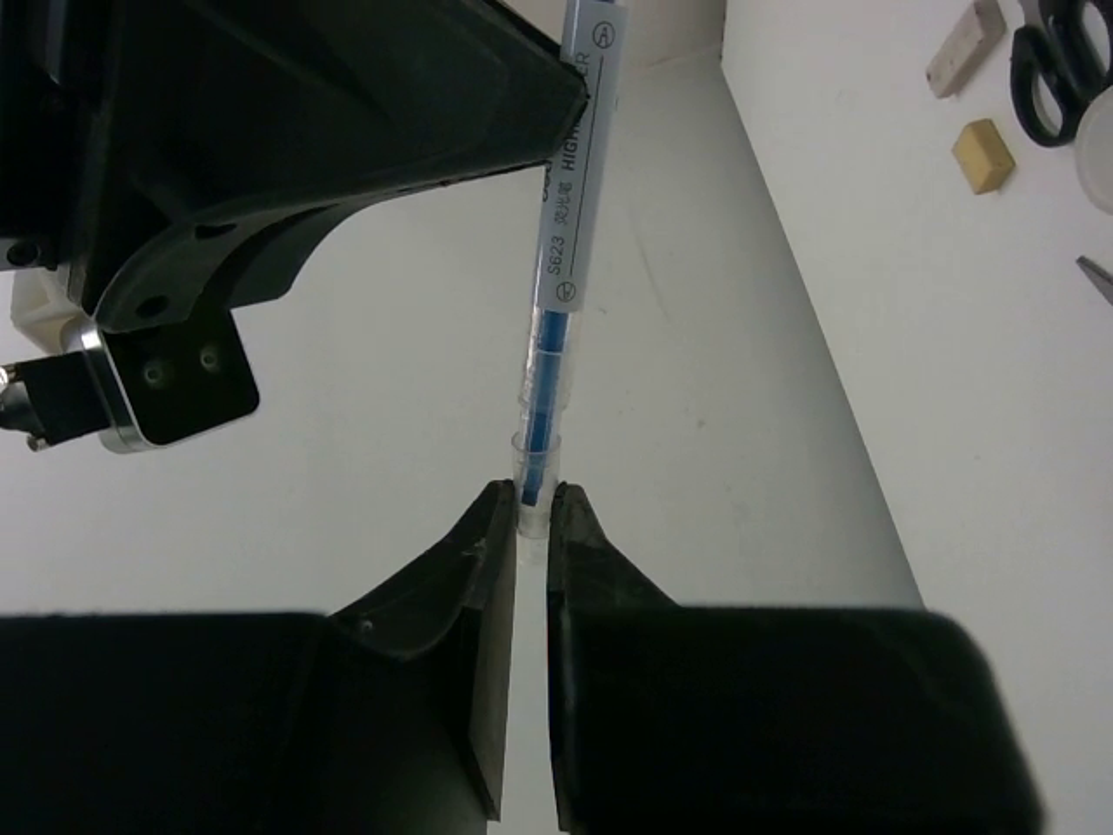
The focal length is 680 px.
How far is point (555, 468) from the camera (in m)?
0.142
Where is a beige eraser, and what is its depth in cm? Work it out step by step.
Location: (986, 164)
Edges: (967, 125), (999, 187)
Apparent size = √((999 - 967)² + (187 - 125)²) = 70 px
Real size ≈ 3.7 cm
Distance from the camera = focal length × real size / apparent size = 680 × 3.7 / 70 = 35.9 cm
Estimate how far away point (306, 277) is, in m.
0.895
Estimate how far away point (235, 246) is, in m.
0.151
